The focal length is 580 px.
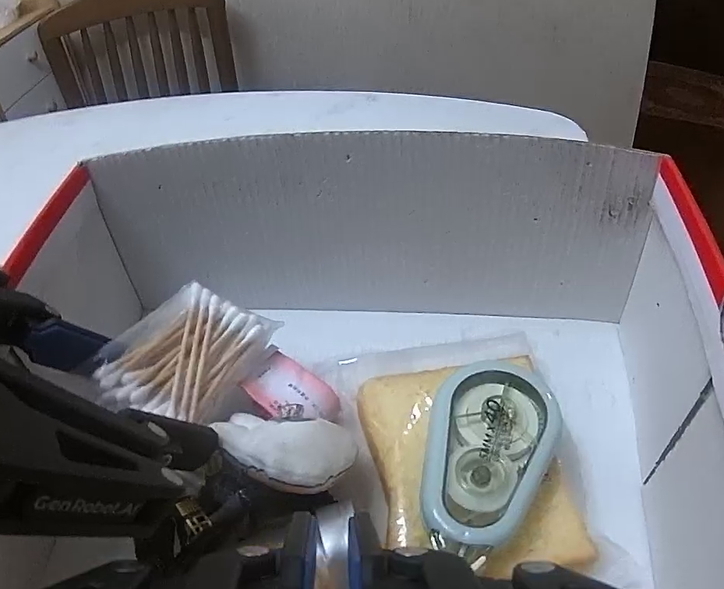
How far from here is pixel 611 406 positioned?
0.26 metres

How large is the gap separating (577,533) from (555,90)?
1.13 m

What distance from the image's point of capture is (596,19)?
1.01 metres

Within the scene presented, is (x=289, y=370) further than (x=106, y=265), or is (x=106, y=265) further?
(x=106, y=265)

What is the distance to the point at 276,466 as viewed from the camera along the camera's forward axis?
7.75 inches

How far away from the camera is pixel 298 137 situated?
0.25 meters

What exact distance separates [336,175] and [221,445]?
127mm

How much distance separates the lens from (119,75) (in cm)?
117.3

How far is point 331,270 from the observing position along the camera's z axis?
29.3cm

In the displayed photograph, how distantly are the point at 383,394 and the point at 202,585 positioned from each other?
169 mm

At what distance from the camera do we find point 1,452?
0.09 m

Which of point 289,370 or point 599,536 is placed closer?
point 599,536

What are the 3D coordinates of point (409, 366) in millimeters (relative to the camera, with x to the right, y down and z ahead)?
(21, 31, 251)

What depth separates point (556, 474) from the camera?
0.21 metres

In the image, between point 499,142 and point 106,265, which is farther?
point 106,265

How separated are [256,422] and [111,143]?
1.325ft

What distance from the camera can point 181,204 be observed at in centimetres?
27.2

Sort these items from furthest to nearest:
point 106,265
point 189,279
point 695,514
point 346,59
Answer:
point 346,59
point 189,279
point 106,265
point 695,514

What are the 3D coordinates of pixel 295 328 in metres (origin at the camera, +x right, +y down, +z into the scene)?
(-0.035, 0.018, 0.305)

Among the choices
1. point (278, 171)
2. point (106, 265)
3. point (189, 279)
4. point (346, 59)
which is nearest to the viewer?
point (278, 171)

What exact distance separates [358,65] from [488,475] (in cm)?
112.0

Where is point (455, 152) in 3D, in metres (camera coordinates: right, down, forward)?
(0.040, -0.062, 0.243)

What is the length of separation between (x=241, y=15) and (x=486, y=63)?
51.3cm
